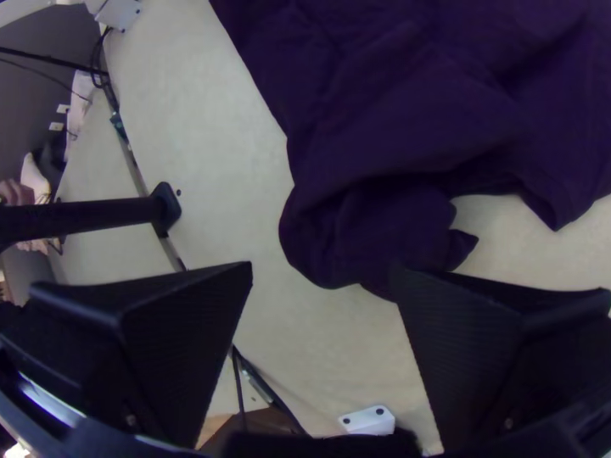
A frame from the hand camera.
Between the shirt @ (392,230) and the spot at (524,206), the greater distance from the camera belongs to the spot at (524,206).
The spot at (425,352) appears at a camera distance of 86 millimetres.
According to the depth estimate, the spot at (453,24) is 150 millimetres from the camera.
